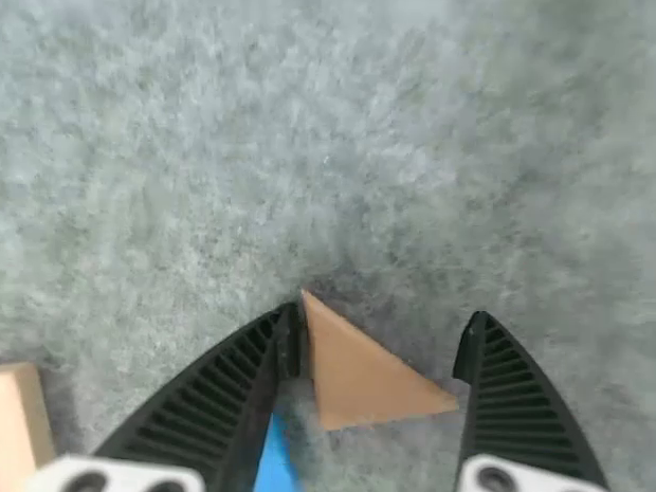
Q: how far away is the tan triangle near <361, 376> from the camera in this shot
Reply in plain English.
A: The tan triangle near <361, 376> has a depth from the camera of 11.4 centimetres.
Q: What's the depth of point <622, 120> in this frame? Reply in plain English.
A: Point <622, 120> lies at roughly 12.3 centimetres from the camera.
Q: What is the depth value of point <190, 377>? Reply in plain English.
A: The distance between the camera and point <190, 377> comes out to 9.7 centimetres.
Q: From where this photo was taken, how far away is point <120, 8>? Reply in plain English.
A: The camera sees point <120, 8> at a depth of 11.3 centimetres.
Q: What depth would a depth sensor at the camera report for point <406, 129>? Reply in plain English.
A: Point <406, 129> sits 12.0 centimetres from the camera.
